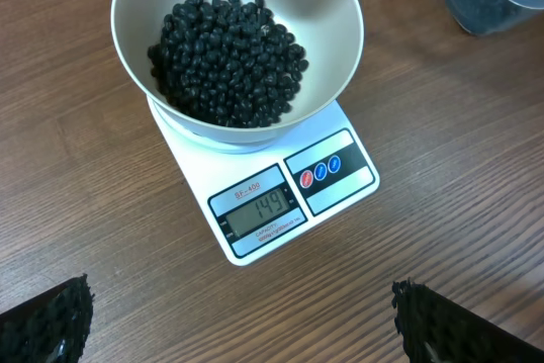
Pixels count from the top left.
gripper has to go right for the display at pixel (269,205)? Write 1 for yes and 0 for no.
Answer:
1
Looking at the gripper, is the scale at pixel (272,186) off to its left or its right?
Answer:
right
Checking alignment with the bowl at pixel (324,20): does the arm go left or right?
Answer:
right
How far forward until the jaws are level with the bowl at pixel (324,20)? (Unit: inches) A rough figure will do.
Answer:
9 in
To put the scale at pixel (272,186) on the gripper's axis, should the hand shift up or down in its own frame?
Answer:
down
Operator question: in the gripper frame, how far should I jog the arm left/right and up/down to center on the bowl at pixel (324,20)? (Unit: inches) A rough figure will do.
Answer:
right 2 in, then up 3 in
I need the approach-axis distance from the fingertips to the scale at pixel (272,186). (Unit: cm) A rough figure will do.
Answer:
18 cm
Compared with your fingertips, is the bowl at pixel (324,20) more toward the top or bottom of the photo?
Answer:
top
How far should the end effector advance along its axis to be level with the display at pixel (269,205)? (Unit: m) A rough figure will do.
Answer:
0.17 m
